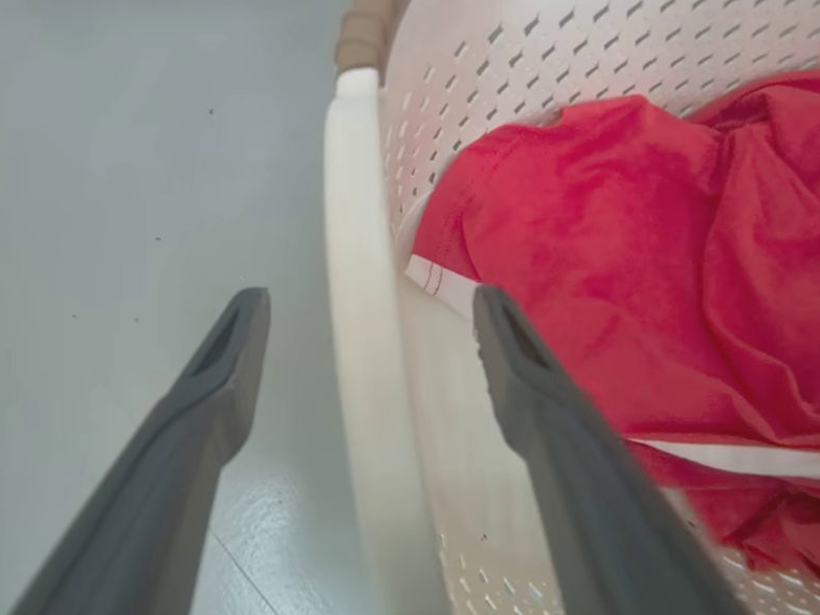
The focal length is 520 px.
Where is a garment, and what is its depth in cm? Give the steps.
Pixel: (766, 260)
Endpoints: (729, 94), (729, 545)
Apparent size = 545 − 94 = 451 px
Physical size ≈ 18.9 cm
Distance from the camera = focal length × physical size ÷ apparent size = 520 × 18.9 ÷ 451 = 21.8 cm
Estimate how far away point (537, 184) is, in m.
0.236
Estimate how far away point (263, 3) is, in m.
0.277
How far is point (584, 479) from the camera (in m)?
0.070
